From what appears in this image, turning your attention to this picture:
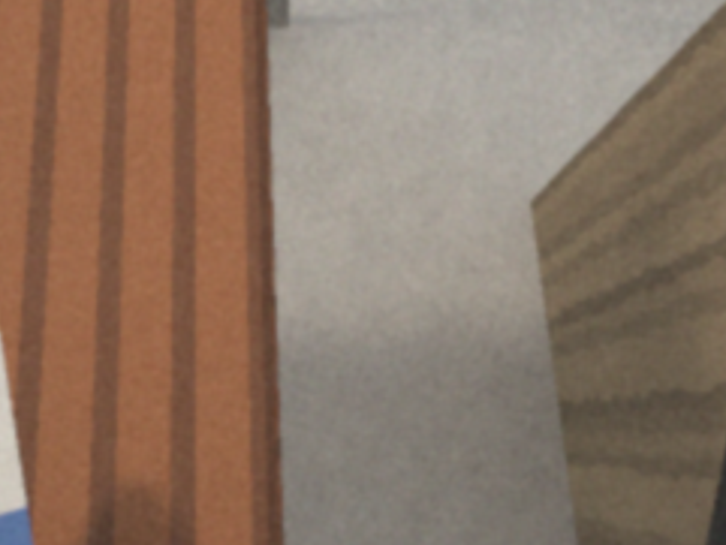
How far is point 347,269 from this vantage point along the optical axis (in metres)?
1.115

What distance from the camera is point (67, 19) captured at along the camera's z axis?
0.517 feet

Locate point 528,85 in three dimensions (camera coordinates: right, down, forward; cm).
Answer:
(24.2, -27.9, 118.7)

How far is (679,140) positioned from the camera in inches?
27.92

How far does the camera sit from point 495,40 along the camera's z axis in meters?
1.198

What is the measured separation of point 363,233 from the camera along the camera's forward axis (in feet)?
3.696

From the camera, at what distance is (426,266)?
1125 millimetres

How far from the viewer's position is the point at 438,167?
1.153 metres

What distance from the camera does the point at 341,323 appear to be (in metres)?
1.101

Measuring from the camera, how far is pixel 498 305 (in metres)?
1.122
